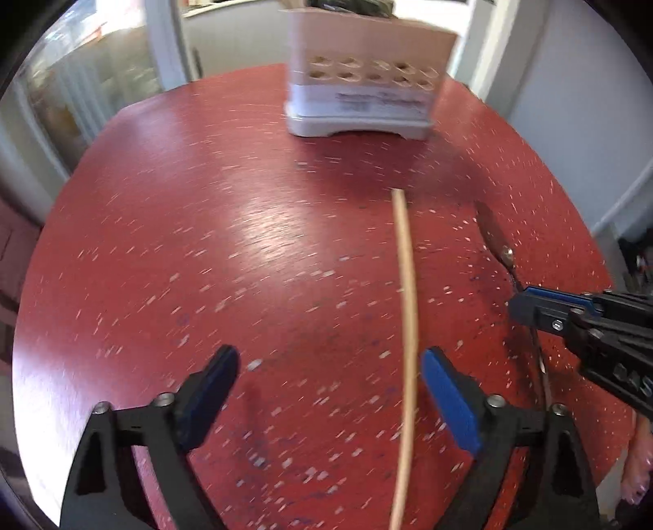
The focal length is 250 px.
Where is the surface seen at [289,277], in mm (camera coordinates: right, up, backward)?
(-24, 1, -148)

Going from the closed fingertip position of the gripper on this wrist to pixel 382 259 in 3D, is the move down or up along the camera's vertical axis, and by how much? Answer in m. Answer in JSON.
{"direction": "up", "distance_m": 0.047}

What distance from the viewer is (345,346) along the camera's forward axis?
13.1 cm

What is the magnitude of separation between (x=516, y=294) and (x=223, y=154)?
0.257 metres

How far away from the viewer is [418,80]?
0.530ft

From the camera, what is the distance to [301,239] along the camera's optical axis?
159mm

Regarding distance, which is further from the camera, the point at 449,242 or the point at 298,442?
the point at 449,242

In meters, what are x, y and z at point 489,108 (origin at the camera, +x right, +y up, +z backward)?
(0.282, 0.299, -0.298)

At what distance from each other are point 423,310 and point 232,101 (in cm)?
34.1

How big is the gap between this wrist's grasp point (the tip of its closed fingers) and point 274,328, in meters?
0.030

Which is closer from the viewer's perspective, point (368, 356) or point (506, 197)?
point (368, 356)

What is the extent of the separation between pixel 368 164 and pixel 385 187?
0.031 metres

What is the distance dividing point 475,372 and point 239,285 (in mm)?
151

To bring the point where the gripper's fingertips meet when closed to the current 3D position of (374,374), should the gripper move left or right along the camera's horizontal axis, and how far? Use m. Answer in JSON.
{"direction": "right", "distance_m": 0.024}

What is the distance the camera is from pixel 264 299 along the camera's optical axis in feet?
0.463

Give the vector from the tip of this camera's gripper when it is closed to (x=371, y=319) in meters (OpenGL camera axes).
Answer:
(0.024, 0.012, -0.007)

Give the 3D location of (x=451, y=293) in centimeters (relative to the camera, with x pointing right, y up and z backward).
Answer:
(7.7, -1.0, -14.6)

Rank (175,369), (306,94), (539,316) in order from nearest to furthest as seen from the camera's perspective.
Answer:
(539,316) < (175,369) < (306,94)

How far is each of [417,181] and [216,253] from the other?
0.543ft

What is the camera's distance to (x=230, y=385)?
9.7 centimetres

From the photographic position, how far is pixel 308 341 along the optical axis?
13.2 centimetres

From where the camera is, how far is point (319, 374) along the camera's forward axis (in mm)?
124

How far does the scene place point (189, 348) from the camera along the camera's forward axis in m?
0.126

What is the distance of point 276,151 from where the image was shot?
0.661 ft

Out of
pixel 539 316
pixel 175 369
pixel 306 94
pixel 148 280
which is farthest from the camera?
pixel 306 94

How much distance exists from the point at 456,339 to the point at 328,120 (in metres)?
0.209
